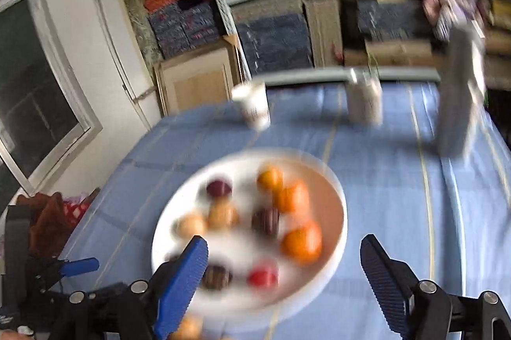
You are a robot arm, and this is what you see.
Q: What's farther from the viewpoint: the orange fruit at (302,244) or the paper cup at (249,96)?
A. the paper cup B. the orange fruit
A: A
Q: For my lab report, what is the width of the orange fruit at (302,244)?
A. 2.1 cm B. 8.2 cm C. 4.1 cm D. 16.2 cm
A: C
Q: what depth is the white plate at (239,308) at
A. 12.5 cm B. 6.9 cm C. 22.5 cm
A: C
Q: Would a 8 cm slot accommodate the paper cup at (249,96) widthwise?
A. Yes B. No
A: A
